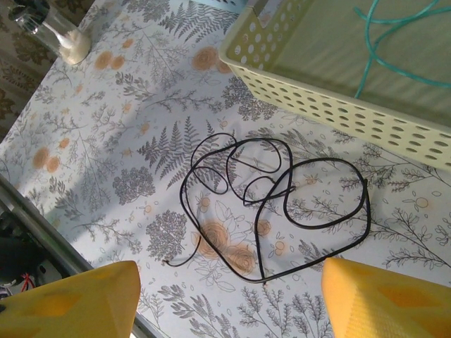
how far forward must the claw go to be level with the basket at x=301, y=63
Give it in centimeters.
27.5 cm forward.

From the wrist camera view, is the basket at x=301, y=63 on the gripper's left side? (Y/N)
N

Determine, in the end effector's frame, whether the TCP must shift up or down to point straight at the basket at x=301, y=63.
Up.

